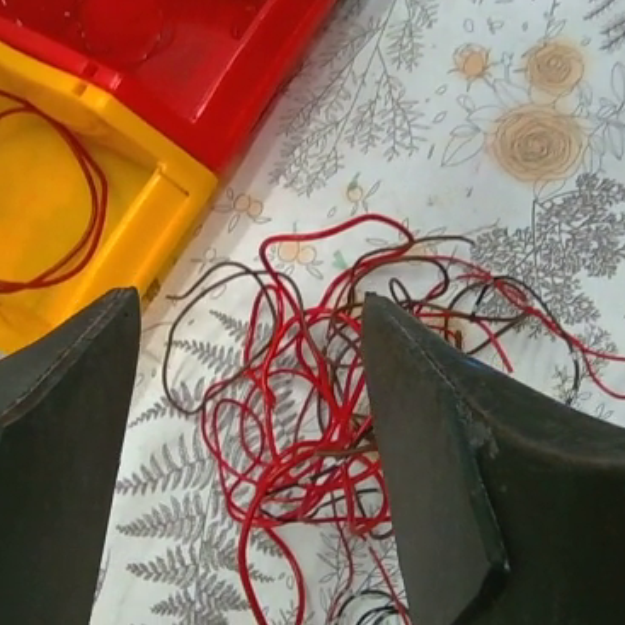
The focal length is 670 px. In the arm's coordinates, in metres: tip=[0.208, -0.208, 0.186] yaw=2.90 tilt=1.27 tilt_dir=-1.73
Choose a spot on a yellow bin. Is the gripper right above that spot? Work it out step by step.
Yellow bin: pixel (28, 212)
Going straight down, the gripper lands at: (355, 401)
Gap right in the picture ≈ -0.182 m
Gap up in the picture ≈ 0.112 m
Picture right, in the arm's axes = (cos(yaw), sin(yaw)) = (cos(2.90), sin(2.90)) = (-0.971, 0.239)
Picture up, in the arm's axes = (-sin(yaw), cos(yaw)) = (-0.239, -0.971)
Move = gap right × picture right + gap up × picture up = -0.182 × (-0.971, 0.239) + 0.112 × (-0.239, -0.971) = (0.150, -0.152) m
Goal = tip + move = (0.208, -0.208) + (0.150, -0.152) = (0.358, -0.360) m
Distance to move = √(0.150² + (-0.152)²) = 0.214 m
Lined up (within 0.02 m)? 0.214 ≥ 0.02, so no
